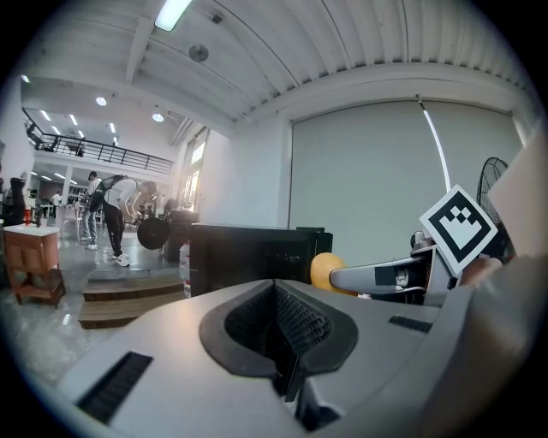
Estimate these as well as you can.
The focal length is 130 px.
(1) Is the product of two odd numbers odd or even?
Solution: Always odd
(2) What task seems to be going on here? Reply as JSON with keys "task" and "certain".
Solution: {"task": "possibly handling a rounded yellow-orange object with a gripper", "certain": false}
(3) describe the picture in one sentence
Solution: A fisheye view over a grey gripper shows a rounded yellow-orange object, a dark boxy item and a black-and-white marker panel, with people in a large bright hall on the left.
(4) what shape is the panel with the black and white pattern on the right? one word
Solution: Square
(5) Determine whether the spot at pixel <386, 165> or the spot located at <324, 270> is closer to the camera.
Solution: The spot located at <324, 270>, I think.
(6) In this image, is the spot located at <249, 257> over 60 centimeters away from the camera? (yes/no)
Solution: No
